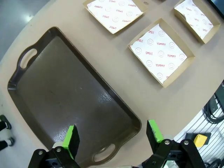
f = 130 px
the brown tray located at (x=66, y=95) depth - 0.344m.
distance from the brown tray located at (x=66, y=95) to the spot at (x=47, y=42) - 0.176m.
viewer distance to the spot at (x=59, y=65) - 0.345m.
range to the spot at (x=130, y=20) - 0.326m.
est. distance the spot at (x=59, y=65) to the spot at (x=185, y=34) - 0.392m.
